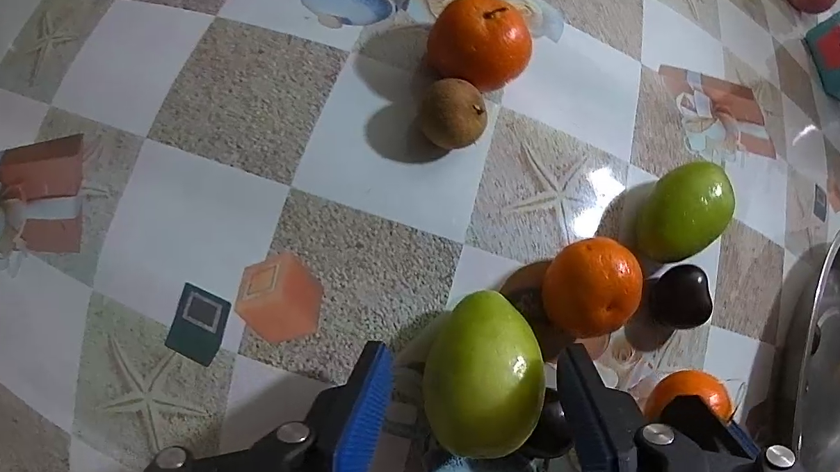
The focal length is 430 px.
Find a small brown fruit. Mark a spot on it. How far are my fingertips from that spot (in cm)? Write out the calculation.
Where the fingertips would meet: pixel (470, 350), depth: about 13.1 cm
Small brown fruit: pixel (453, 112), depth: about 14.2 cm
Forward = object depth - fingertip depth = 14.2 - 13.1 = 1.1 cm
Right of the fingertips: about -0.6 cm
Down from the fingertips: about -7.8 cm
Total distance = sqrt(forward^2 + right^2 + down^2) = sqrt(1.1^2 + (-0.6)^2 + (-7.8)^2) = 7.9 cm
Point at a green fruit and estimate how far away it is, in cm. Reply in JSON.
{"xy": [484, 375], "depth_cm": 11.6}
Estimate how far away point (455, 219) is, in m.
0.158
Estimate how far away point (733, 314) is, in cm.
19.4
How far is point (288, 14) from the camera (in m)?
0.152
